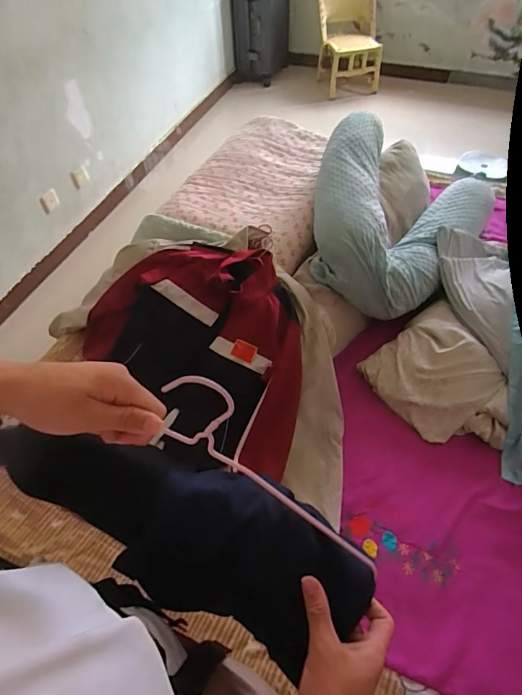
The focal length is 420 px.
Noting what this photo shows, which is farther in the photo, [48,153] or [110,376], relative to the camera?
[48,153]

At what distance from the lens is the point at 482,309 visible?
116.1cm

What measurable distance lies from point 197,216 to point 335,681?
1326mm

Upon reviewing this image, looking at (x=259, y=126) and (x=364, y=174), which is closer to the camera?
(x=364, y=174)

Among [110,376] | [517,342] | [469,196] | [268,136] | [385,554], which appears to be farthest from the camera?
[268,136]

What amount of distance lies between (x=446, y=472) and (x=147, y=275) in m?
0.93

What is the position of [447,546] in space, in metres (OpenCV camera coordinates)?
(0.413, 0.441, 0.929)

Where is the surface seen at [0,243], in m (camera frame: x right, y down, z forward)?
(-1.156, -0.460, 1.864)

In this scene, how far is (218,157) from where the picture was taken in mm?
1716

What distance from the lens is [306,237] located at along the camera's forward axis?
4.459 ft

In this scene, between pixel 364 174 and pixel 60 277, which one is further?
pixel 60 277

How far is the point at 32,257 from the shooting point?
201.7 centimetres

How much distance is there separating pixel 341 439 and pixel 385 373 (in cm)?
23.3

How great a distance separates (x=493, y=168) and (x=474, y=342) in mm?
1490

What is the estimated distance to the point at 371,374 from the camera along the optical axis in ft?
3.86

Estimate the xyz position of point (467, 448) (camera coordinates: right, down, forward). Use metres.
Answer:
(0.528, 0.258, 1.074)

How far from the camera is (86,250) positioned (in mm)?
2282

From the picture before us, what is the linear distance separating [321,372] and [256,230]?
46.4 centimetres

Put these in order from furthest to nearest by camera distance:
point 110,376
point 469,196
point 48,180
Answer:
point 48,180 → point 469,196 → point 110,376

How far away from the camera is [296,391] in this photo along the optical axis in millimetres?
1044

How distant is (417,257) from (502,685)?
3.271 ft

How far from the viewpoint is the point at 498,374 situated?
1104 mm

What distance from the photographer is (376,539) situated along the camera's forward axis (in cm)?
95.2
